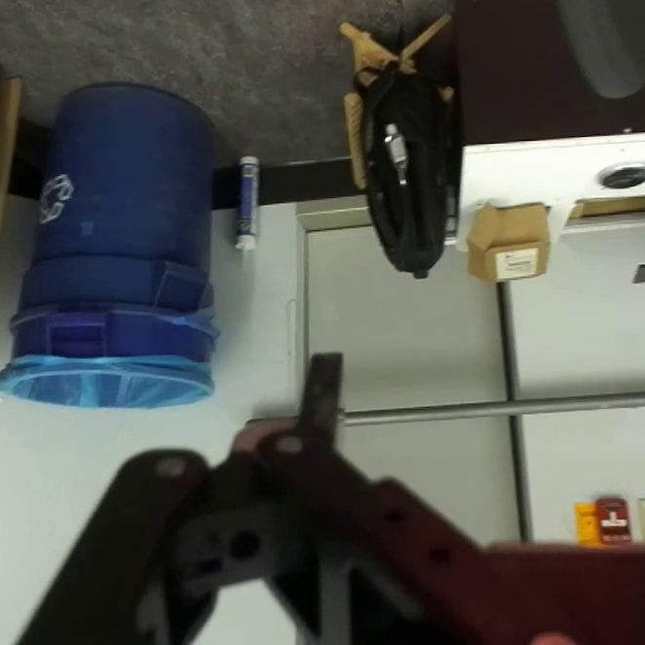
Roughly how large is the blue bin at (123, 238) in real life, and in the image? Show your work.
True size ≈ 103.0 cm
Opposite edges: (103, 407), (127, 82)
Size in the image = √((127 - 103)² + (407 - 82)²) = 326 px
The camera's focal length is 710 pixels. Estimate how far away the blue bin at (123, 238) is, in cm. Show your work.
Distance from the camera = focal length × true size / size in the image = 710 × 103.0 / 326 = 224.3 cm
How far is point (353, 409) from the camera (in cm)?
254.6
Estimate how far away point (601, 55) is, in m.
0.441
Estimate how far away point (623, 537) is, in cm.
214.6
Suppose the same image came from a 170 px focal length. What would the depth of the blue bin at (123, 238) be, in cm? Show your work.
Distance from the camera = focal length × true size / size in the image = 170 × 103.0 / 326 = 53.7 cm
